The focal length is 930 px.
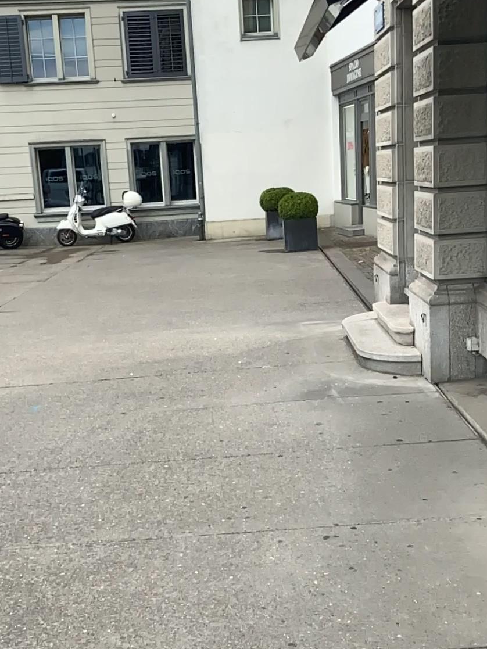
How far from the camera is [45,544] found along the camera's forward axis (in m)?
4.20

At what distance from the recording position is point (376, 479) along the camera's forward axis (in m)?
4.76

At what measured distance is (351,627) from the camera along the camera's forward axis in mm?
3257

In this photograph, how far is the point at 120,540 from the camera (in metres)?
4.19

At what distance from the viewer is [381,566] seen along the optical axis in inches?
147
